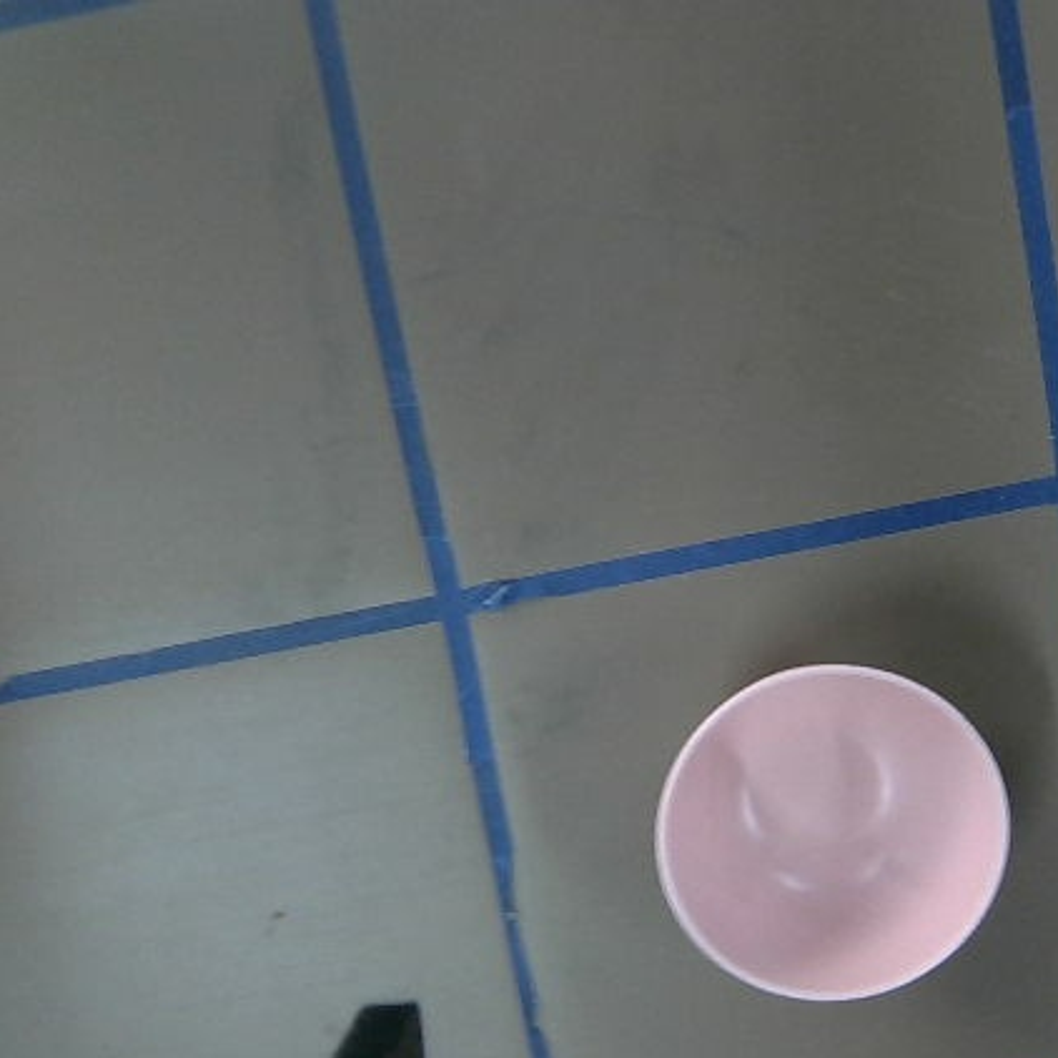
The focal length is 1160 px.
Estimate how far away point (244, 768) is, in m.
0.448
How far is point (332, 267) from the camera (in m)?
0.419
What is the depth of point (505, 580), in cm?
43.7
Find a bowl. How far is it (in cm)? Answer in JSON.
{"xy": [833, 813], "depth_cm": 44.6}
